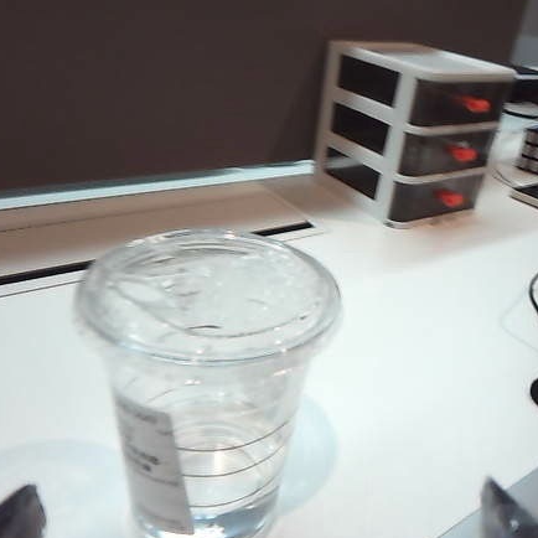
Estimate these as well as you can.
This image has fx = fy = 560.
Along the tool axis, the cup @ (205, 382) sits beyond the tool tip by 77 mm.
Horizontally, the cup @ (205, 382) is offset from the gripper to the left.
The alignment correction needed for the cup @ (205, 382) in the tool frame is 27 mm left and 38 mm down.
